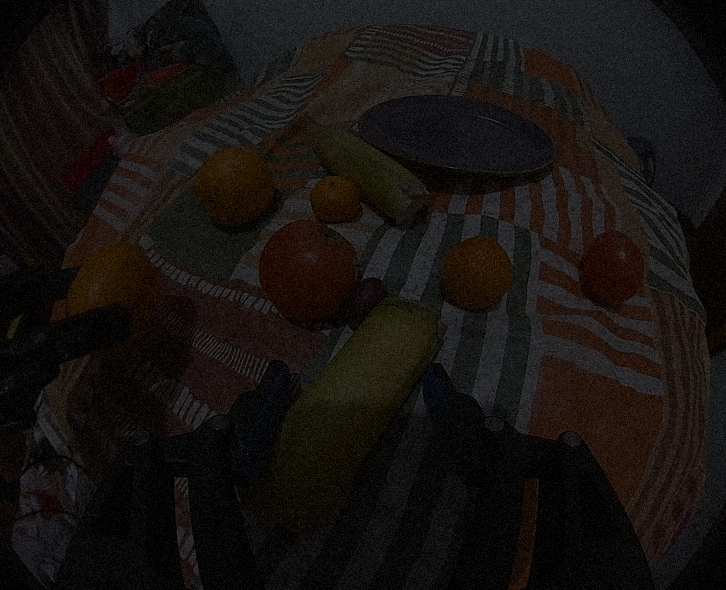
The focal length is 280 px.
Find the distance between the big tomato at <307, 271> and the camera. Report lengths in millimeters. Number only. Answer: 121
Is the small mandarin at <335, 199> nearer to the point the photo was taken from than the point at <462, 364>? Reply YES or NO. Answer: NO
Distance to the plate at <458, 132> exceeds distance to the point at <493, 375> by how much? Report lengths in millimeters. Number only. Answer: 110
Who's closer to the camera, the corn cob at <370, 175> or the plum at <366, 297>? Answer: plum
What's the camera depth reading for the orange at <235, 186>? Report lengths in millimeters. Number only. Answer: 177
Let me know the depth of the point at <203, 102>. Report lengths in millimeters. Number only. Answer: 1049
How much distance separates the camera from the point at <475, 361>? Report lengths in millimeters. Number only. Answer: 120
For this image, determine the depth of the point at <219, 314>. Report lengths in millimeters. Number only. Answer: 159
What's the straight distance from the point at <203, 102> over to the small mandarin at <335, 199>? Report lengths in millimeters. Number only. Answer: 1534
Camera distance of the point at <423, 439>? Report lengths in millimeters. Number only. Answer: 106
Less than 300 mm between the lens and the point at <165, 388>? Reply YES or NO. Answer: YES
